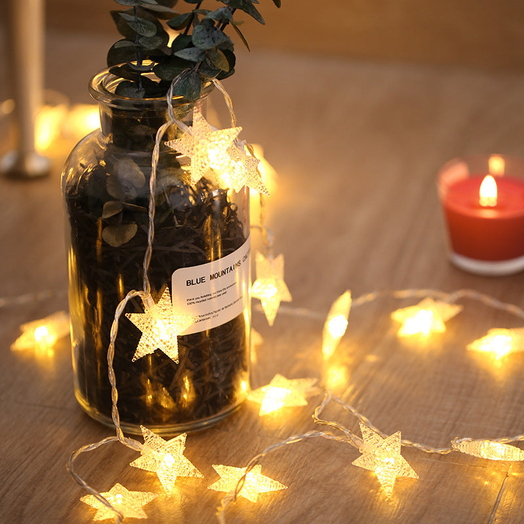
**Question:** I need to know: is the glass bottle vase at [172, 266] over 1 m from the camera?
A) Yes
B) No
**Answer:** B) No

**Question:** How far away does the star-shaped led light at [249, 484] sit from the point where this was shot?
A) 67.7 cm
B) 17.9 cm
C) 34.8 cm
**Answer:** A) 67.7 cm

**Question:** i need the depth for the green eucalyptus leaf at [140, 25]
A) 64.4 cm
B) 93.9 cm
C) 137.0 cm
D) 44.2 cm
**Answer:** A) 64.4 cm

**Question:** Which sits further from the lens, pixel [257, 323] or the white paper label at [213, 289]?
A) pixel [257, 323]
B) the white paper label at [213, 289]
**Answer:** A) pixel [257, 323]

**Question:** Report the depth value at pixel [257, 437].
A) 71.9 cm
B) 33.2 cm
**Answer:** A) 71.9 cm

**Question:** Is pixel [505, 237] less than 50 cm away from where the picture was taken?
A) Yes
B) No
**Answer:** B) No

